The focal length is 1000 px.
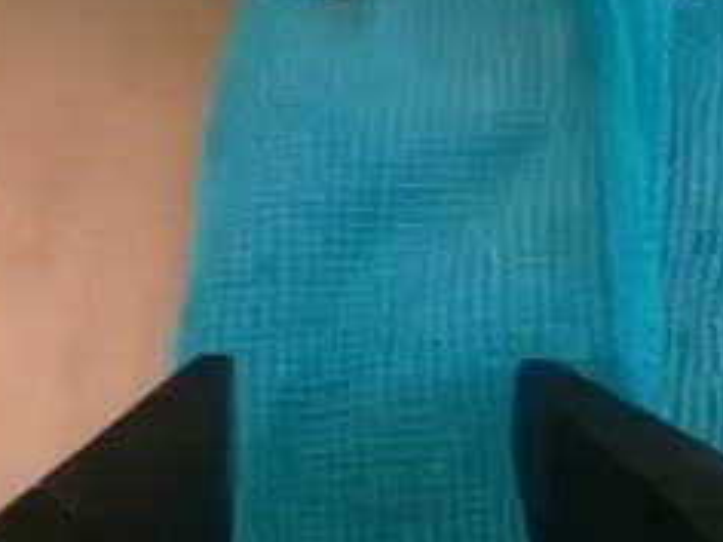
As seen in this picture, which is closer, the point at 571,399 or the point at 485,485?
the point at 571,399

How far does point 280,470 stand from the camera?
126 millimetres

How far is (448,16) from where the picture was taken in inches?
5.92

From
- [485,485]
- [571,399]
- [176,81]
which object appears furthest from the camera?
[176,81]

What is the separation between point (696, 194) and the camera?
0.463ft

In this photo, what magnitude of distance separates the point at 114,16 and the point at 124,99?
15 mm

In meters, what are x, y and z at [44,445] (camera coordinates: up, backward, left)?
(-0.023, -0.130, 0.042)

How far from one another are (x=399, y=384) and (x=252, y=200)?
0.033 meters

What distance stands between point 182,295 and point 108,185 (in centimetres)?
2.0

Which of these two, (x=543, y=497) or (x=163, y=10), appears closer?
(x=543, y=497)

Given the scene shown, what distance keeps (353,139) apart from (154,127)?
0.097 feet

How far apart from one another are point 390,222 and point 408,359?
0.065ft

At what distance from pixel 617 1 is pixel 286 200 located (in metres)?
0.057

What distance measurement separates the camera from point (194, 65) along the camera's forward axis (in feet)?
0.488

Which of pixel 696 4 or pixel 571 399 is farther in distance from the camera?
pixel 696 4

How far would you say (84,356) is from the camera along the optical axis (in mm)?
134

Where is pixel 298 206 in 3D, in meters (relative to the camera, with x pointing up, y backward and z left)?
(0.009, -0.138, 0.009)

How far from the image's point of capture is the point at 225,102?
0.475ft

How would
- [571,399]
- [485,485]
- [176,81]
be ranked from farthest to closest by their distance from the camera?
[176,81], [485,485], [571,399]

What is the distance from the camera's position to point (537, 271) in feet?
0.441

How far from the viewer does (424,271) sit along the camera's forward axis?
0.135 m

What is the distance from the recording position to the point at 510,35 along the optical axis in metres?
0.148

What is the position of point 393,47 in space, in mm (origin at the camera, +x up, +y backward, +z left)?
(33, -148, -5)
